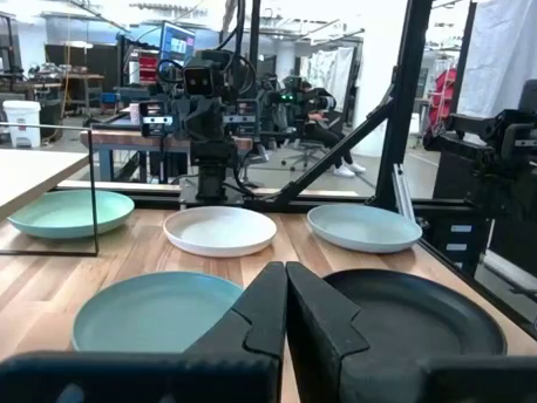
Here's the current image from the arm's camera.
**Question:** How far ahead, along the approach direction, is the black plate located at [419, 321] from the gripper fingers?
**Answer:** 26.6 cm

**Question:** How far left or right should I steer the arm to line up with the black plate?
**Answer:** 17.7 cm right

**Question:** What is the vertical displacement of the black plate from the gripper axis in the gripper's frame?
**Answer:** 20.7 cm down

